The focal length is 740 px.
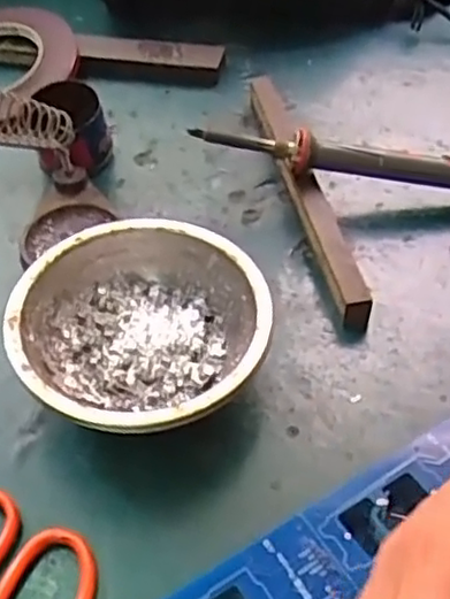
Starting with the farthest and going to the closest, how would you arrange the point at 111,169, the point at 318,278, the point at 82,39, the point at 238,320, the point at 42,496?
the point at 82,39
the point at 111,169
the point at 318,278
the point at 238,320
the point at 42,496

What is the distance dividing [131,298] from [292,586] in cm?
17.3

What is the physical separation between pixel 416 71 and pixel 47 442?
39.5 cm

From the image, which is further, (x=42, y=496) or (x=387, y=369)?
(x=387, y=369)

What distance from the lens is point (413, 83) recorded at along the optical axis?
0.565 m

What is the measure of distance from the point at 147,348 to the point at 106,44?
0.314 metres

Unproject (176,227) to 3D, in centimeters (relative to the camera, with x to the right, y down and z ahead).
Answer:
(-2.7, -4.1, 41.2)

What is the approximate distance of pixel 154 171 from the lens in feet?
1.669

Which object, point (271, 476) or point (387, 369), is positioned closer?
point (271, 476)

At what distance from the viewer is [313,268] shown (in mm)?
447

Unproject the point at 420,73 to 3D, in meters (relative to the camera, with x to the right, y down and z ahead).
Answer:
(0.150, -0.174, 0.569)

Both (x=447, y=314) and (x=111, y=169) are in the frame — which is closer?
(x=447, y=314)

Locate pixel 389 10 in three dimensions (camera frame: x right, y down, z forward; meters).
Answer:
(0.138, -0.242, 0.615)

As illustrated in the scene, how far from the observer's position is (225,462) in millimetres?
367

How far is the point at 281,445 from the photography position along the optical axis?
0.373m

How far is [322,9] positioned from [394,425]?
38.9 cm

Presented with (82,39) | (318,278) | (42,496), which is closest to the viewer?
(42,496)

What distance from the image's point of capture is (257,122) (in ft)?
1.744

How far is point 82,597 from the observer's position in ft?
1.058

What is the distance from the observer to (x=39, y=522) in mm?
350

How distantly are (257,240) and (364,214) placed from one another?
0.079 meters

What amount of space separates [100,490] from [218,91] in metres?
0.333

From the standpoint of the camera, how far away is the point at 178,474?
1.194ft
